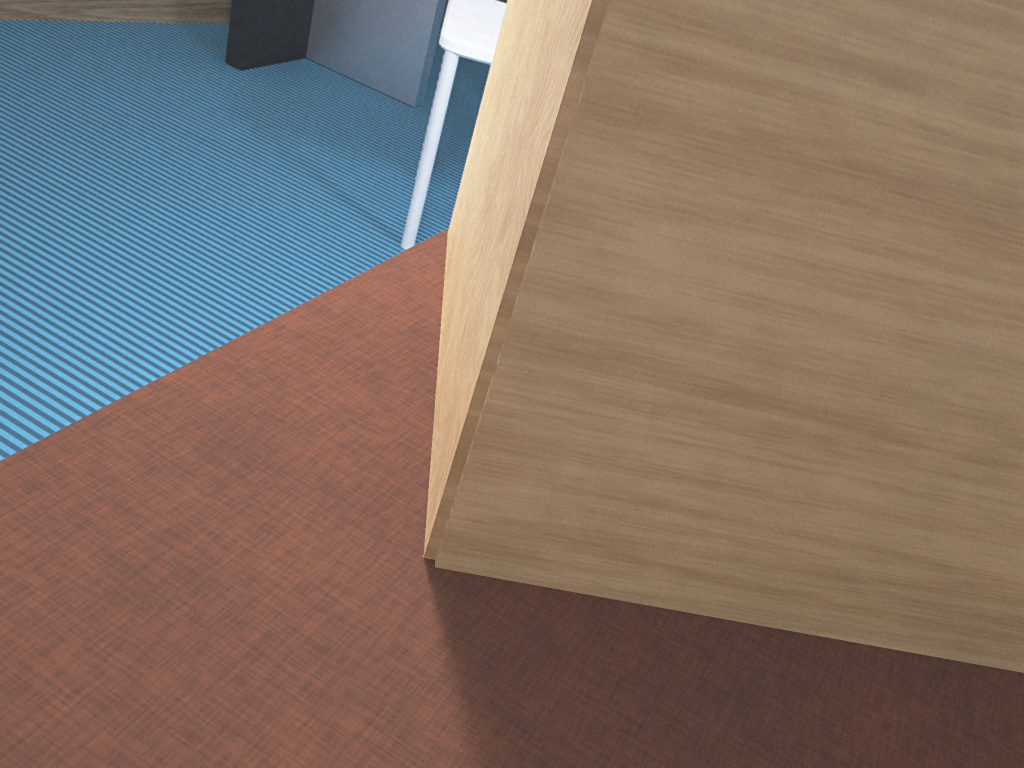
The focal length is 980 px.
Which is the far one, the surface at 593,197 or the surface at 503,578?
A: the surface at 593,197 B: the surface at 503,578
B
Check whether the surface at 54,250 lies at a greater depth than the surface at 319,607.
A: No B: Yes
B
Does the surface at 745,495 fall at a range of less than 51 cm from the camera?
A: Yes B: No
A
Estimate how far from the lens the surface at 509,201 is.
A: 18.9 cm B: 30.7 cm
B
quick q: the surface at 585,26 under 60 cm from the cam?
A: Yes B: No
A
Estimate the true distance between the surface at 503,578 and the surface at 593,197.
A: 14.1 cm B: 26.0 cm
A
